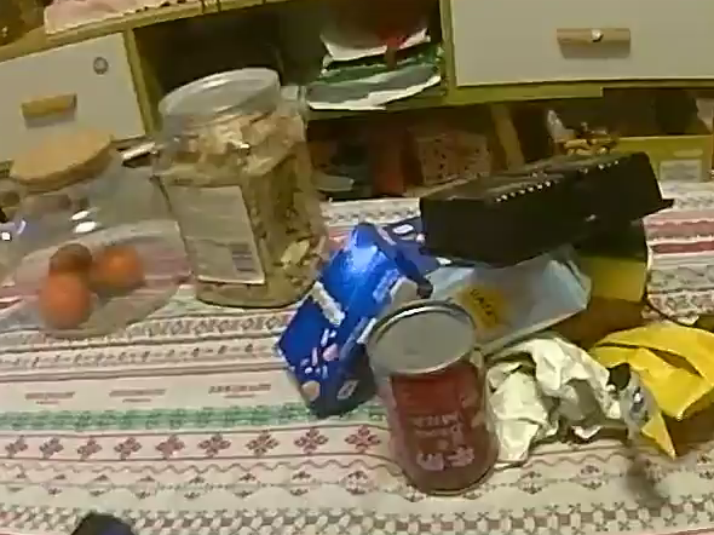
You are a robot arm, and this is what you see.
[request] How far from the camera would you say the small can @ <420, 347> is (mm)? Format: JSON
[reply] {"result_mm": 324}
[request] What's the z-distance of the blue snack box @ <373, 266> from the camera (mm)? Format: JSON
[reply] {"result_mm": 386}
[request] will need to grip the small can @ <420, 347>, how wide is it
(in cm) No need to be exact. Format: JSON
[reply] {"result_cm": 4}
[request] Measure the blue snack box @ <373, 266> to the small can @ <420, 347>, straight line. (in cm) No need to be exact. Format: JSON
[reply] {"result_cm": 8}
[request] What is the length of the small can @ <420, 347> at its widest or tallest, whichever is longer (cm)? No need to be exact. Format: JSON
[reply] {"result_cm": 9}
